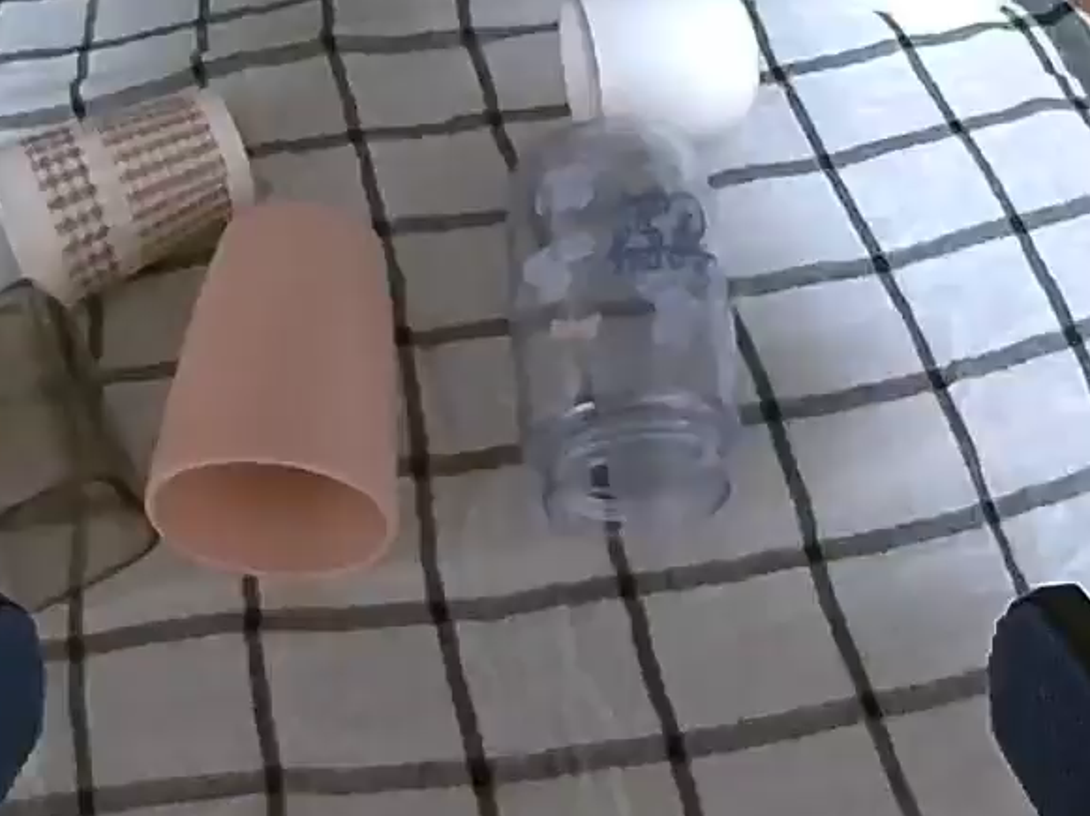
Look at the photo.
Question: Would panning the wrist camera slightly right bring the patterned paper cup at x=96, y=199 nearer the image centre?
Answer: no

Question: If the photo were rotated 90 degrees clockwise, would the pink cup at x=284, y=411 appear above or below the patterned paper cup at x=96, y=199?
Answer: below

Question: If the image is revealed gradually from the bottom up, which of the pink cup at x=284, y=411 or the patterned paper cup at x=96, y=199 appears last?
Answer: the patterned paper cup

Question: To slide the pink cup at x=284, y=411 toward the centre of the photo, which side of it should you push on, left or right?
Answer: left

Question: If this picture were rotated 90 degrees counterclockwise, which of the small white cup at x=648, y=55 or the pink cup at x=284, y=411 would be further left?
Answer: the small white cup

